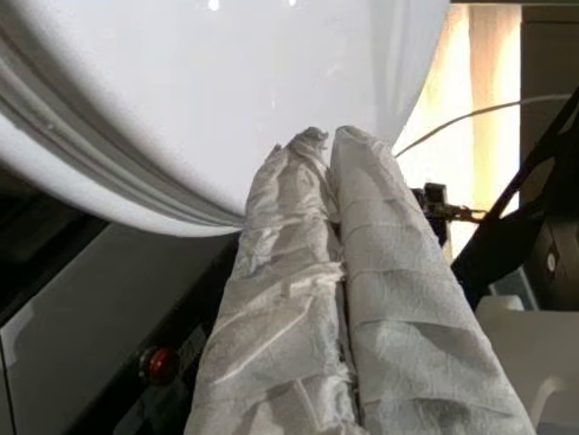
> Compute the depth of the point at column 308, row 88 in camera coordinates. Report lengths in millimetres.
About 250 millimeters from the camera.
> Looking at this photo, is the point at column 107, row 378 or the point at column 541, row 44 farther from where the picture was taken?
It's the point at column 541, row 44.
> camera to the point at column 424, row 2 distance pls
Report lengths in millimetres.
Roughly 326 millimeters.
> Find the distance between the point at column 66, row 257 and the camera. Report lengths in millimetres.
Estimated at 438 millimeters.
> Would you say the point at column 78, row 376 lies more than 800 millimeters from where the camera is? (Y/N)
N
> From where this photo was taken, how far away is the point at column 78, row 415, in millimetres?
It's about 467 millimeters away.
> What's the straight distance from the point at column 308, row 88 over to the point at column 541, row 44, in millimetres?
Somewhere around 1037 millimeters.
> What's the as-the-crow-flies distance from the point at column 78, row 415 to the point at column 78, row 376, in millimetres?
Roughly 27 millimeters in a straight line.
